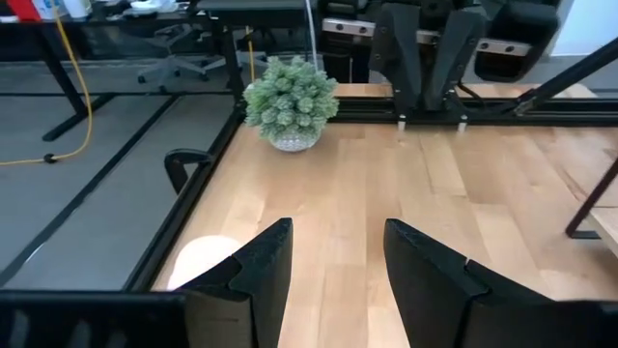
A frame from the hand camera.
Prompt: Would a ruler show the green potted plant as wider than 20 cm? Reply YES or NO.
Response: NO.

Prompt: Depth reading at the green potted plant? (in cm)
Response: Somewhere near 44.8 cm.

